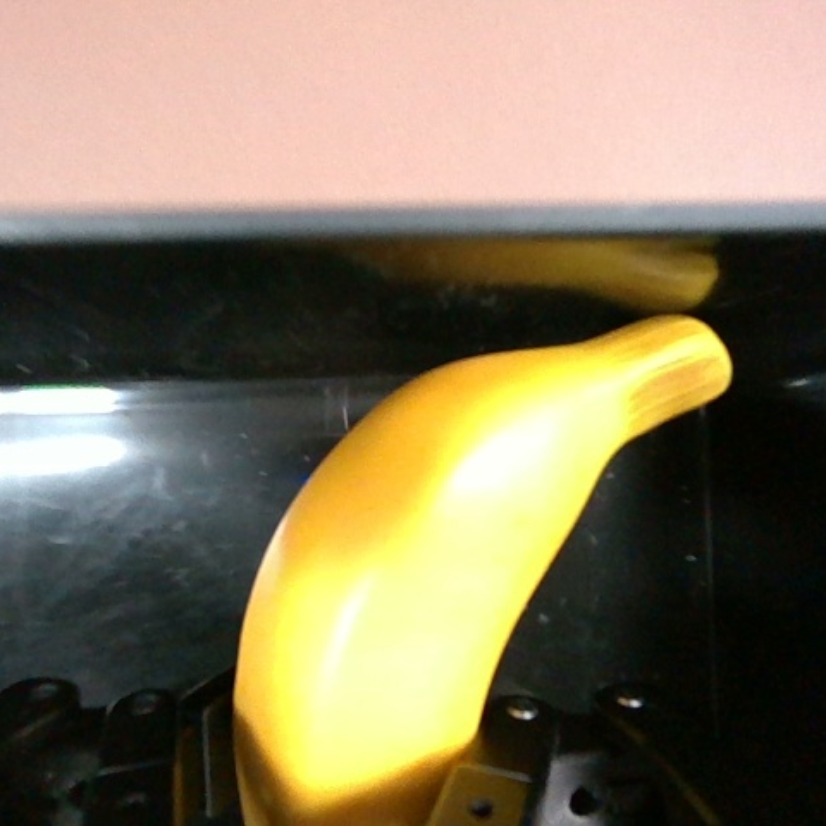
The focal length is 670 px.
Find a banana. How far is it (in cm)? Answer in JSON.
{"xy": [434, 568], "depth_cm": 9.5}
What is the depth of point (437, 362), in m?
0.16
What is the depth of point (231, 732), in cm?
10.6
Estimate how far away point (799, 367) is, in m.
0.14
